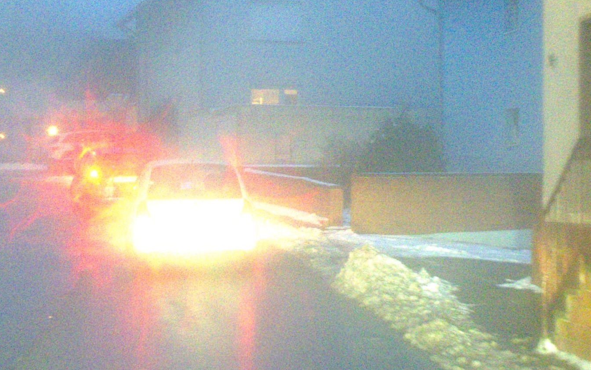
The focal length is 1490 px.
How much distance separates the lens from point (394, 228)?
25506 millimetres

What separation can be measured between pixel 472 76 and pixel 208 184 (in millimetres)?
23243

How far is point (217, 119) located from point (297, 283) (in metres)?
26.4

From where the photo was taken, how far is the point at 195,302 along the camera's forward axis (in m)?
17.8

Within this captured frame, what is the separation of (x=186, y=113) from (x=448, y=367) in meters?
38.1

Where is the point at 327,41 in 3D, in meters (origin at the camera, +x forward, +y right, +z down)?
(49.19, 1.07, -4.69)

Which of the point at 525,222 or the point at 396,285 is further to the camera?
the point at 525,222

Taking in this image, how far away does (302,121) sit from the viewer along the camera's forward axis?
40538 mm

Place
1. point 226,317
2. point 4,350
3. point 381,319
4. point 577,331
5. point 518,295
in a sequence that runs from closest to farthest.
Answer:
point 577,331, point 4,350, point 381,319, point 518,295, point 226,317

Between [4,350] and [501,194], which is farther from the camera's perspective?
[501,194]

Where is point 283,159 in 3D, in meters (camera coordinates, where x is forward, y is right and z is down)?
(40.33, -0.33, -0.68)

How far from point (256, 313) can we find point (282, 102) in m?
22.9

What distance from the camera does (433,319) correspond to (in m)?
12.9

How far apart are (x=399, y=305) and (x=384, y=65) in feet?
117

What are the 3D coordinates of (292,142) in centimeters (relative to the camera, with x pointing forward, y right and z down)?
(4044, -8, -114)

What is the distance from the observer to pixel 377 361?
432 inches

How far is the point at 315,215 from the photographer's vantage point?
30008mm

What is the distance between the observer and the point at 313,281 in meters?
17.5

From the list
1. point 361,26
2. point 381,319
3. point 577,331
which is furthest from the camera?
point 361,26

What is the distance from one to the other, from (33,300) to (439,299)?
4.22 meters

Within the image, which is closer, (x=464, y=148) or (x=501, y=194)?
(x=501, y=194)

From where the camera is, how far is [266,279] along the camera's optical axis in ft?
58.4

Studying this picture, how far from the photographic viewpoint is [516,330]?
12.7m
